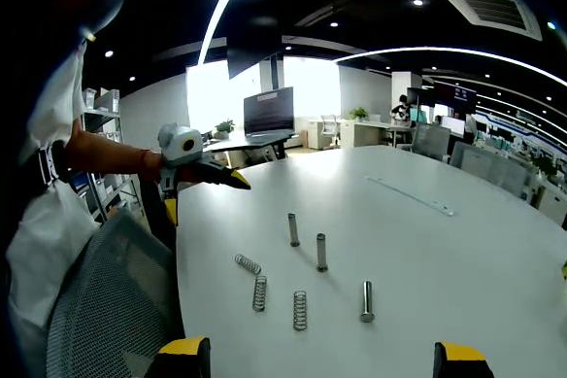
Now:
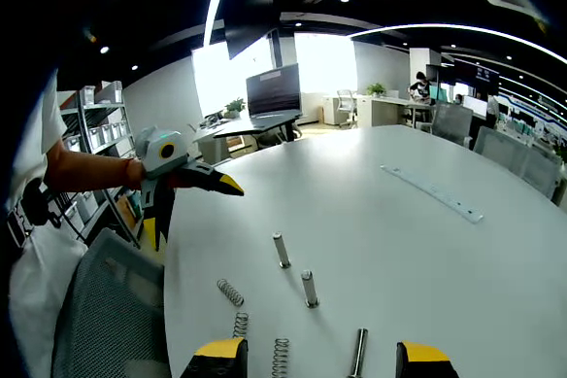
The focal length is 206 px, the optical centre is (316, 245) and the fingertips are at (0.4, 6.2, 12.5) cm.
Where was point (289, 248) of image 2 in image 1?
[298, 229]
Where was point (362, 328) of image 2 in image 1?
[366, 280]
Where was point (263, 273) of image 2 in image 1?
[275, 250]
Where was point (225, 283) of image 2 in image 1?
[242, 257]
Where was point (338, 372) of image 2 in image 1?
[350, 317]
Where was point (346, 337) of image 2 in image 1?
[354, 291]
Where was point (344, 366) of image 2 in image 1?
[355, 312]
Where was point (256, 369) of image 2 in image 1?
[279, 320]
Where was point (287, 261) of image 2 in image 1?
[297, 240]
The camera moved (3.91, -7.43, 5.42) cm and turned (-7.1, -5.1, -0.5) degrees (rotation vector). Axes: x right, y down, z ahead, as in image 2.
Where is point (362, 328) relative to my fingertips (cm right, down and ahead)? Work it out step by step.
In image 1: (366, 280)
Lens distortion: small
Corrected for the turn = (366, 280) rotated by (7.1, 5.1, 0.5) degrees = (385, 255)
Shift in y = 255 - 328 = -73 px
Pixels from centre = 255 - 245 = 10 px
Depth = (focal length * move down - pixels from centre * move ahead) / shift = (206 * (-7.43) - 10 * 5.42) / (-73) = (-1530.58 - 54.2) / (-73) = -1584.78 / (-73) = 21.7 cm
Right of the camera ≈ 5.2 cm
Down from the camera ≈ 9.3 cm
Offset = (right, down, depth) - fingertips = (5.2, 9.3, 21.7) - (0.4, 6.2, 12.5) = (4.8, 3.1, 9.2) cm
Would the fingertips close on that exact spot? no
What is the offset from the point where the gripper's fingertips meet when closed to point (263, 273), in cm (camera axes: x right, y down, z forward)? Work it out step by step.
In image 1: (275, 250)
Lens distortion: small
Corrected for the turn = (275, 250) rotated by (7.1, 5.1, 0.5) degrees = (294, 224)
Shift in y = 224 - 273 = -49 px
Pixels from centre = 224 - 245 = -21 px
Depth = (focal length * move down - pixels from centre * move ahead) / shift = (206 * (-7.43) - (-21) * 5.42) / (-49) = (-1530.58 - (-113.82)) / (-49) = -1416.76 / (-49) = 28.9 cm
Right of the camera ≈ -7.6 cm
Down from the camera ≈ 4.1 cm
Offset = (right, down, depth) - fingertips = (-7.6, 4.1, 28.9) - (0.4, 6.2, 12.5) = (-8.0, -2.1, 16.4) cm
Would the fingertips close on that exact spot? no
